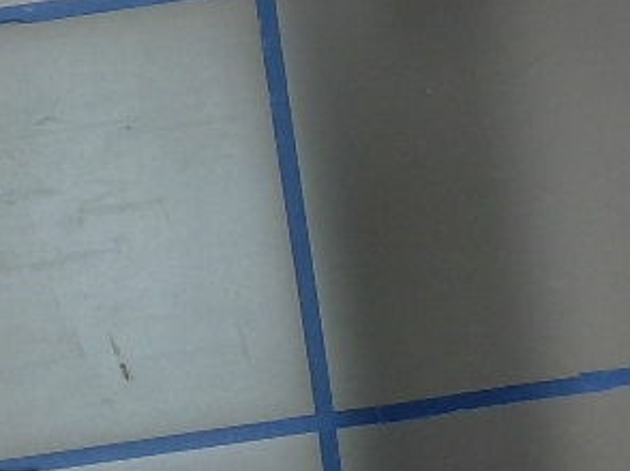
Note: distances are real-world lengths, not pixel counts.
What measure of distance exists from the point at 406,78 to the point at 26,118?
19.4 cm

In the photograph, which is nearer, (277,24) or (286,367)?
(277,24)

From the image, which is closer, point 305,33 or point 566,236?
point 305,33

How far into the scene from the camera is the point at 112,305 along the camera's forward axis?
1.718ft

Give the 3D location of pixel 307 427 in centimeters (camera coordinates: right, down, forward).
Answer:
(-0.4, 10.2, 54.8)

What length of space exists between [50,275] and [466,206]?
0.721 ft

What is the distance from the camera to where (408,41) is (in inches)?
19.50

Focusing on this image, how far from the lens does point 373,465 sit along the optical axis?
0.556 metres

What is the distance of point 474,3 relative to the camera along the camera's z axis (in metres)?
0.492

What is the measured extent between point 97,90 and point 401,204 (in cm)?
16.7

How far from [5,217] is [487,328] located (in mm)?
260

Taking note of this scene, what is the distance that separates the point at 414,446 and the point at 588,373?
10.1cm

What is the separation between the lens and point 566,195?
0.522 metres

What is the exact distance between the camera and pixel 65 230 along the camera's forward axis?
51.1 centimetres

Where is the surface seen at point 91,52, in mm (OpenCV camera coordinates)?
(-113, -92, 488)

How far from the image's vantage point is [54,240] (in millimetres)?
513

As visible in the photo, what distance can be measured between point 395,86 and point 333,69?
0.033 metres

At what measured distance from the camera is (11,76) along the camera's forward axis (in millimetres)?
488

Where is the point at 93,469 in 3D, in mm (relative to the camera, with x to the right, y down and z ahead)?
(-120, 126, 548)

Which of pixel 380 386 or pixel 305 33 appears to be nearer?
pixel 305 33

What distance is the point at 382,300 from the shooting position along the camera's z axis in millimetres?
532
